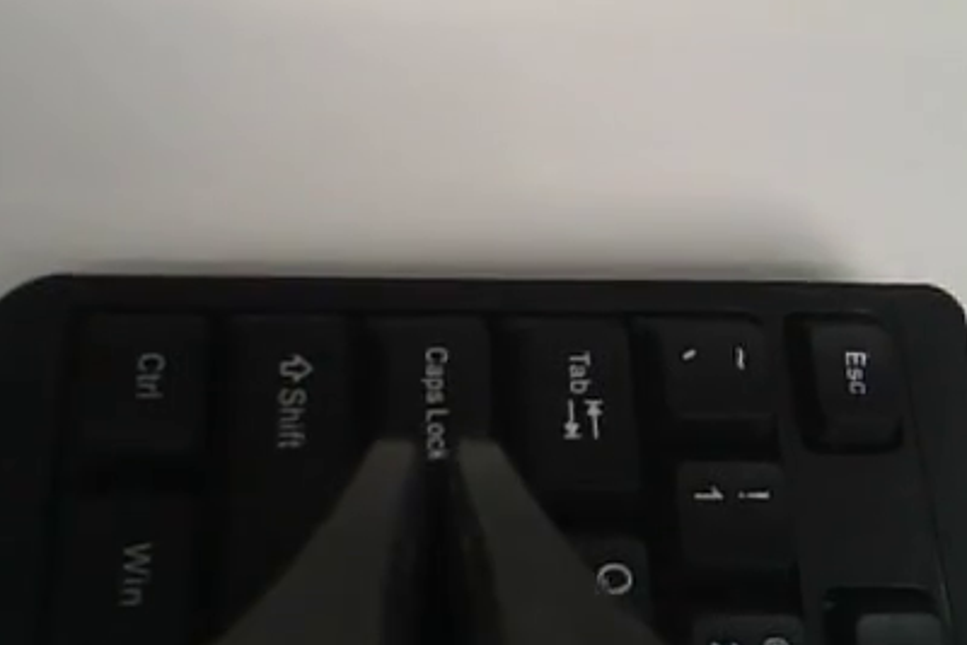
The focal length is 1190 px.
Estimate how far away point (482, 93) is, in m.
0.194
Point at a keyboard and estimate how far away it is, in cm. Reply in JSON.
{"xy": [762, 460], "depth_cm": 15.6}
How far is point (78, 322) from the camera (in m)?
0.159
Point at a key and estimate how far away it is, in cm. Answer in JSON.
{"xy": [139, 363], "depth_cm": 15.4}
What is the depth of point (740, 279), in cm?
18.7
